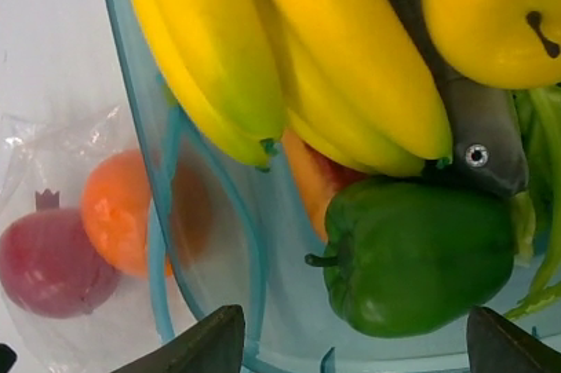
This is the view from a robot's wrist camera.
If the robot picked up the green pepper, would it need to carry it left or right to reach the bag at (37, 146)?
Left
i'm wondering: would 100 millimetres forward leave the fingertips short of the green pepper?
No
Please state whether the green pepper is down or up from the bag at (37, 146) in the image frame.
Down
